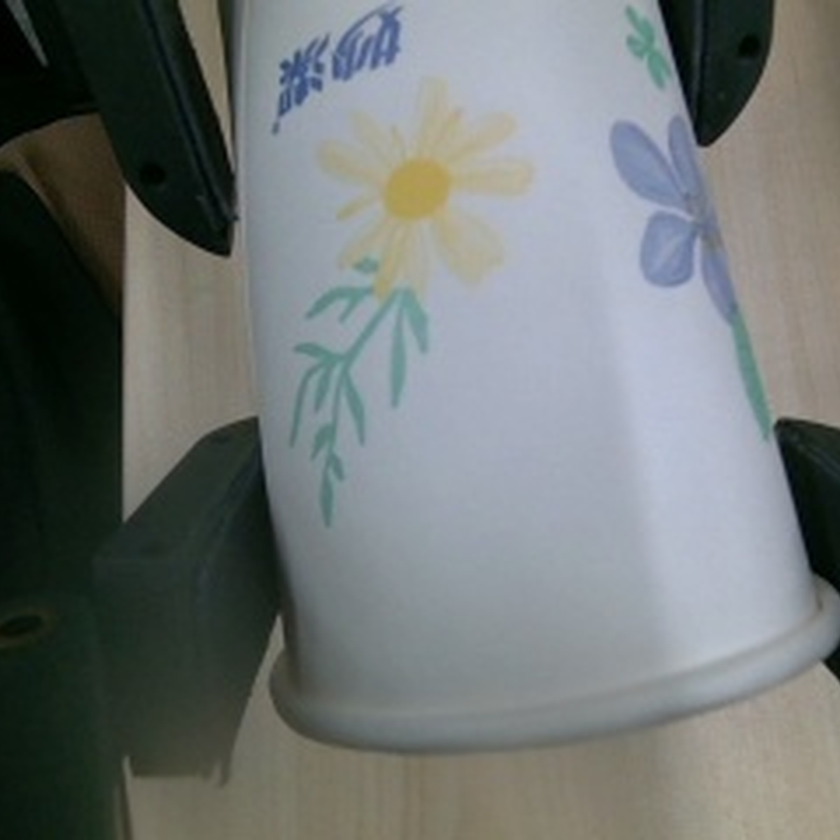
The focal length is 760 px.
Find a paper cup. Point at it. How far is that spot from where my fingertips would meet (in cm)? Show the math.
Where the fingertips would meet: at (521, 463), depth ≈ 11.2 cm
Paper cup: at (551, 586), depth ≈ 5.4 cm
Forward = object depth - fingertip depth = 5.4 - 11.2 = -5.8 cm
Right of the fingertips ≈ -0.2 cm
Down from the fingertips ≈ 0.5 cm
Straight-line distance = √(forward² + right² + down²) = √((-5.8)² + (-0.2)² + 0.5²) = 5.8 cm
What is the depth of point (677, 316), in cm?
6.0
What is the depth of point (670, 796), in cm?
14.7
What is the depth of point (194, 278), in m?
0.178
